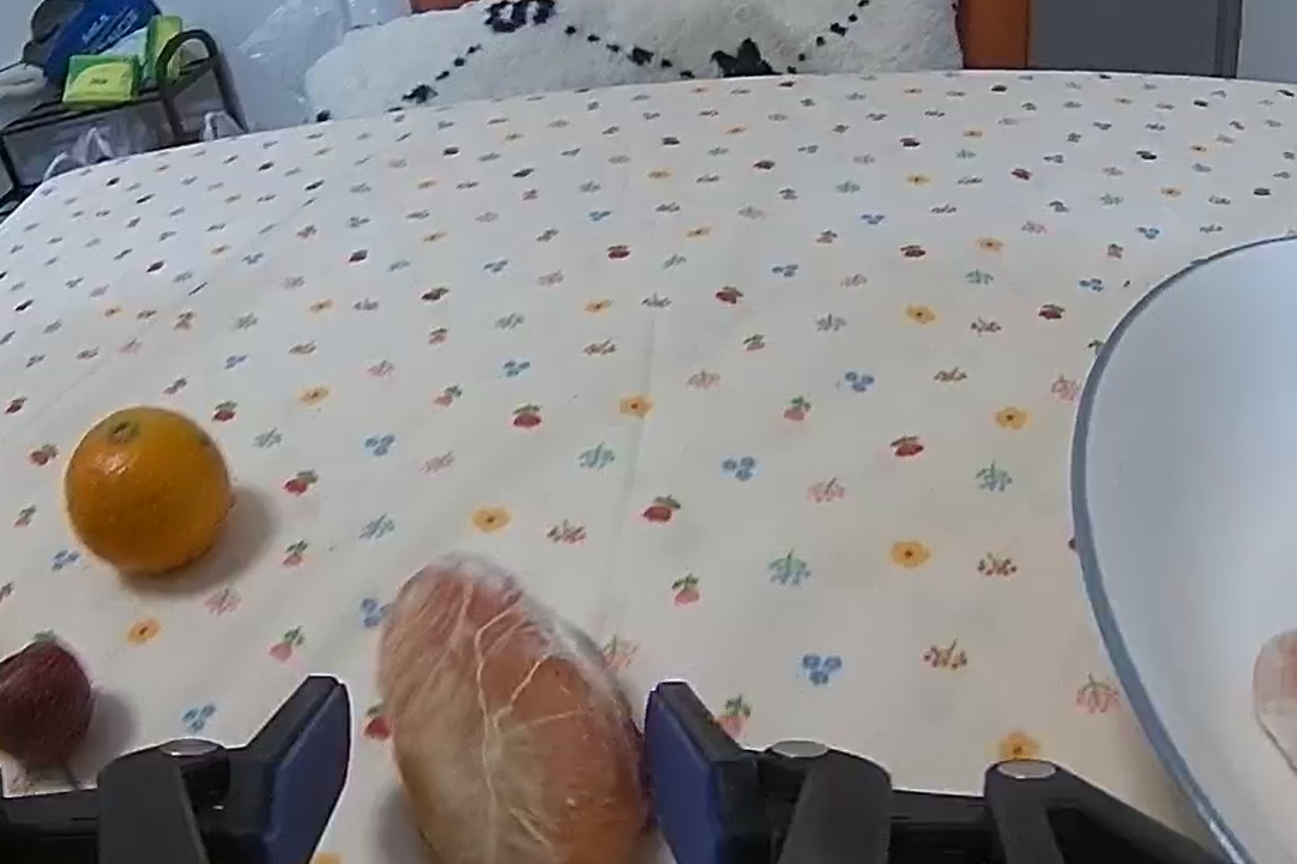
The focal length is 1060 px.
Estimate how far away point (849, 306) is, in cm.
26.4
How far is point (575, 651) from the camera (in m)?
0.166
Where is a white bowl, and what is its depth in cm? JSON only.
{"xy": [1235, 509], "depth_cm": 16.8}
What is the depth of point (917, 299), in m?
0.262
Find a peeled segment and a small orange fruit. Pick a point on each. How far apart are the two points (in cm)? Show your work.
Peeled segment: pixel (515, 739), depth ≈ 15.2 cm
Small orange fruit: pixel (147, 478), depth ≈ 22.1 cm
Offset across the image ≈ 8.7 cm
Depth offset = 22.1 - 15.2 = 6.9 cm
Straight-line distance = sqrt(offset across the image^2 + depth offset^2) = sqrt(8.7^2 + 6.9^2) = 11.1 cm
